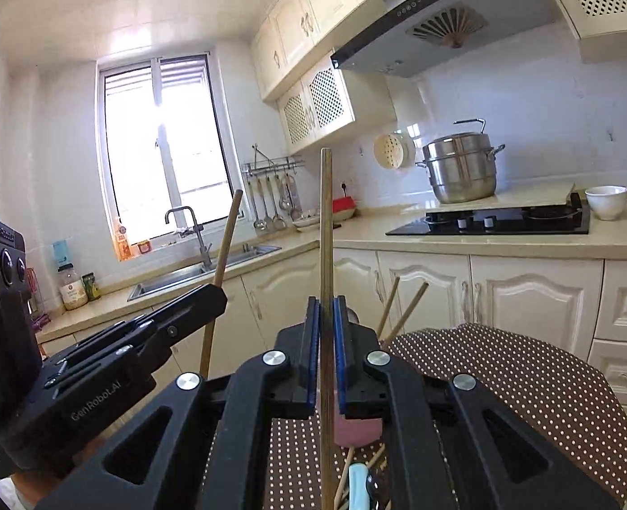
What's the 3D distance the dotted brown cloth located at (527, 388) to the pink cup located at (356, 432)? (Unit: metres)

0.240

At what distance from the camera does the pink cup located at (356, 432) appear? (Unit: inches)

11.2

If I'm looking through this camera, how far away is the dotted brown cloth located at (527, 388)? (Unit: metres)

0.262

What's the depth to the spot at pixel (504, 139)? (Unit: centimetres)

91.5

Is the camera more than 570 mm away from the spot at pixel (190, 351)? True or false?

true

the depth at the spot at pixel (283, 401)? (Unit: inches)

2.6

